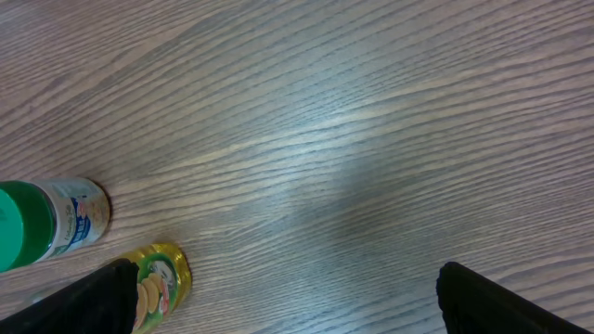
<question>lateral delta fingertips to the bottle at (54, 209)</question>
<answer>left 18.6 cm</answer>
<question>Forward gap along the gripper's pointing direction between gripper tips and the bottle at (54, 209)?</question>
<answer>12.2 cm</answer>
